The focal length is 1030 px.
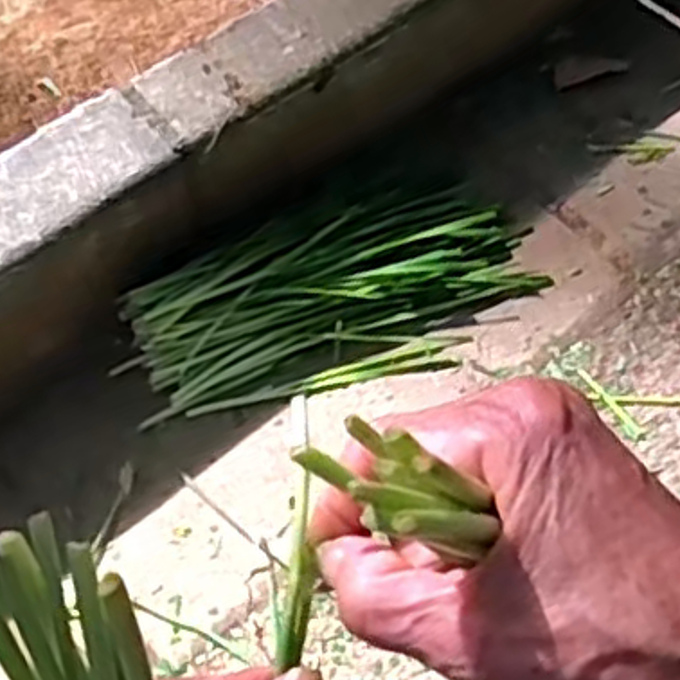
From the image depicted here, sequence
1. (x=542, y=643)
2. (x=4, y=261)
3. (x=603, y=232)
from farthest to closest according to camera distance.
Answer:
(x=603, y=232), (x=4, y=261), (x=542, y=643)

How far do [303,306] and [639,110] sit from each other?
1.255 feet

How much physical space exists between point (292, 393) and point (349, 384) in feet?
0.149

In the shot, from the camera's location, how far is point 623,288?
856mm

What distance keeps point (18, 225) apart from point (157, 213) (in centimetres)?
10.1

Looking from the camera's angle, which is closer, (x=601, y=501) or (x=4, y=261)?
(x=601, y=501)

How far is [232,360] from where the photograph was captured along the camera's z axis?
2.580ft

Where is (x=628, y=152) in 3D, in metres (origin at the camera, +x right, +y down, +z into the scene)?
(0.254, -0.165, 0.918)

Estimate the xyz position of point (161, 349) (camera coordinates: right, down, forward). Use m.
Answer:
(-0.135, 0.008, 0.776)

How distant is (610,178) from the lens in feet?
2.974

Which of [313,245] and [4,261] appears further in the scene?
[313,245]

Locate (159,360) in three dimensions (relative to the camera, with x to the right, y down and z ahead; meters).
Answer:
(-0.137, 0.016, 0.777)

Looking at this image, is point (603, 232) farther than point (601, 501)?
Yes

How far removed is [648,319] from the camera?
2.764 feet

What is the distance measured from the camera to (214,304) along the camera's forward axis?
2.564 feet

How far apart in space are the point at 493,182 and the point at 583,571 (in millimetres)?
718

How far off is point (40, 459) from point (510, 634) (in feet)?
1.990

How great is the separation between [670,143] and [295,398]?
1.363 feet

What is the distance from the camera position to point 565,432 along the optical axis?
0.225m

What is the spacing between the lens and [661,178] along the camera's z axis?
90.8cm

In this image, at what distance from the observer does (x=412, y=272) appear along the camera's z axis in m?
0.825

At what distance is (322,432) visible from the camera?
78.0cm

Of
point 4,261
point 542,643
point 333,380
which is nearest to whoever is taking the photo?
point 542,643
